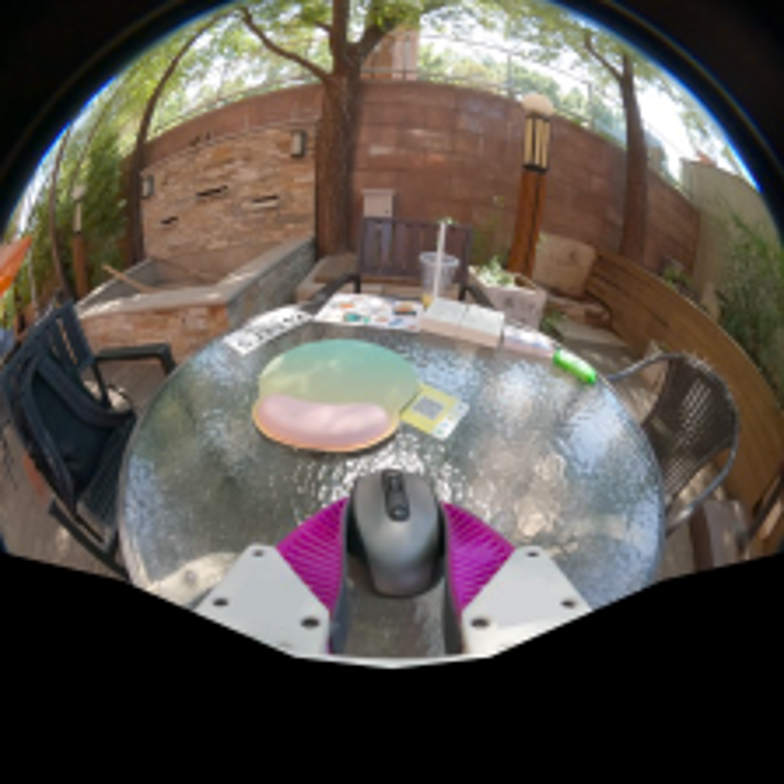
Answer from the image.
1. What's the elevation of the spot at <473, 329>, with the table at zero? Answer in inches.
0.9
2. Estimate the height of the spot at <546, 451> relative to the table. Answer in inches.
0.0
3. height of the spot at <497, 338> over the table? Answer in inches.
0.7
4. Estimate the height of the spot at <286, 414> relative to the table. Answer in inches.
0.8
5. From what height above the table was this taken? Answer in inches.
10.2
